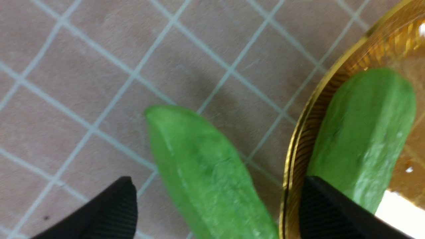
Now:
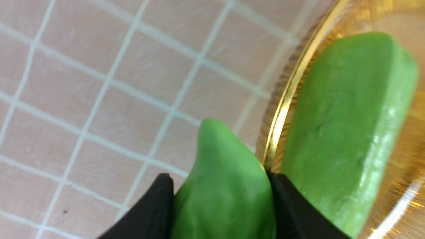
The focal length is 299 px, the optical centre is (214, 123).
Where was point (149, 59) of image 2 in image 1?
[181, 60]
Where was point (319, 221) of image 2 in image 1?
on the gripper
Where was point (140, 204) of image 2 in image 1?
on the gripper
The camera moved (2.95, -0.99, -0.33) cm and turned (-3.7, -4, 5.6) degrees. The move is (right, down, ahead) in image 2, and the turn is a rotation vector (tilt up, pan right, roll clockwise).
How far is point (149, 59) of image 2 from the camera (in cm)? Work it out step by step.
Same point in image 1: (181, 60)
Lens distortion: small
With the camera's turn undone = (181, 60) rotated by (3.7, 4, -5.6) degrees = (195, 43)
Shift in x = 195 - 149 = 46 px
Pixels from centre = 195 - 214 = -19 px
Depth = (focal length × move right - pixels from centre × move ahead) / shift = (299 × 2.95 - (-19) × (-0.33)) / 46 = (882.05 - 6.27) / 46 = 875.78 / 46 = 19.0 cm
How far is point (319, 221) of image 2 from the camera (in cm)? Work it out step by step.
Same point in image 1: it moves with the camera, so can't triangulate
Depth ≈ 8.3 cm
